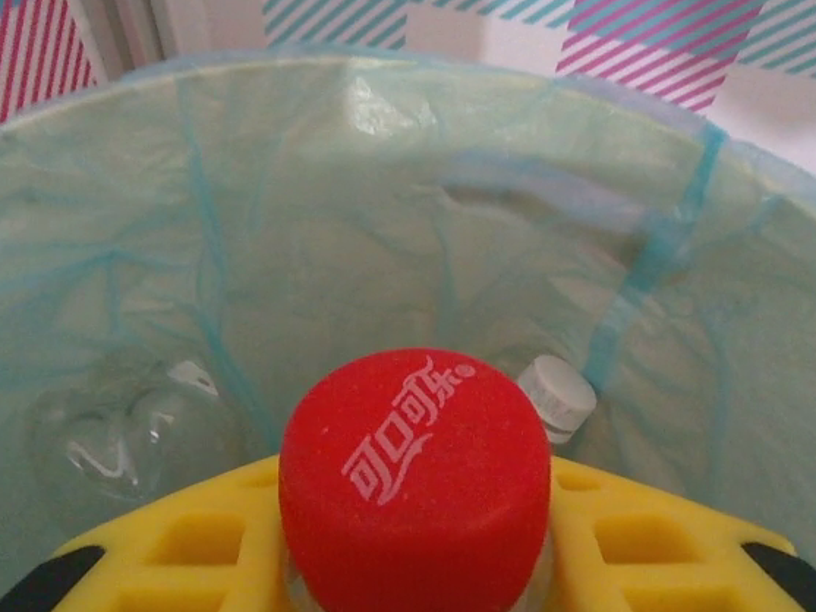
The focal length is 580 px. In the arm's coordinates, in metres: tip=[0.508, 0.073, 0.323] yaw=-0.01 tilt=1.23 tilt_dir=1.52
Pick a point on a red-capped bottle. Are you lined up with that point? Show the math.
Red-capped bottle: at (413, 476)
Spot straight below the gripper: (421, 484)
Gap right in the image: about -0.005 m
Gap up in the image: about -0.015 m
Image right, in the arm's axes = (cos(yaw), sin(yaw)) = (cos(-0.01), sin(-0.01)) = (1.000, -0.010)
Image up, in the arm's axes = (-sin(yaw), cos(yaw)) = (0.010, 1.000)
Move = gap right * image right + gap up * image up = -0.005 * (1.000, -0.010) + (-0.015) * (0.010, 1.000) = (-0.005, -0.015) m
Goal = tip + move = (0.508, 0.073) + (-0.005, -0.015) = (0.503, 0.058) m
Distance to move = sqrt((-0.005)^2 + (-0.015)^2) = 0.016 m
Lined up (within 0.02 m)? 0.016 < 0.02, so yes
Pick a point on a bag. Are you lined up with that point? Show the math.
Bag: at (397, 207)
Spot straight below the gripper: (421, 484)
Gap right in the image: about -0.002 m
Gap up in the image: about 0.121 m
Image right, in the arm's axes = (cos(yaw), sin(yaw)) = (cos(-0.01), sin(-0.01)) = (1.000, -0.010)
Image up, in the arm's axes = (-sin(yaw), cos(yaw)) = (0.010, 1.000)
Move = gap right * image right + gap up * image up = -0.002 * (1.000, -0.010) + 0.121 * (0.010, 1.000) = (-0.001, 0.121) m
Goal = tip + move = (0.508, 0.073) + (-0.001, 0.121) = (0.507, 0.194) m
Distance to move = sqrt((-0.001)^2 + 0.121^2) = 0.121 m
Lined up (within 0.02 m)? 0.121 >= 0.02, so no
